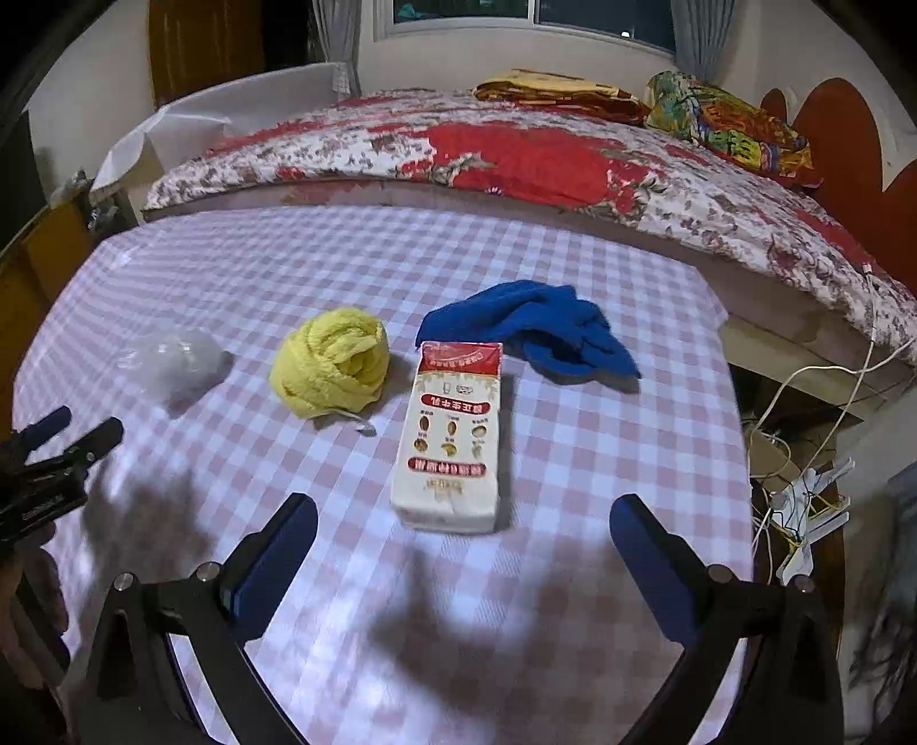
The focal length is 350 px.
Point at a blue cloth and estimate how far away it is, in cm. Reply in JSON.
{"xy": [565, 337], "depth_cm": 21.6}
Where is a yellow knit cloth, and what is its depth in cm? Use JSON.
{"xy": [332, 363], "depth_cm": 18.9}
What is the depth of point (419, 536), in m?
0.179
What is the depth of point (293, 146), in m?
0.447
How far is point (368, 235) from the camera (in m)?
0.382
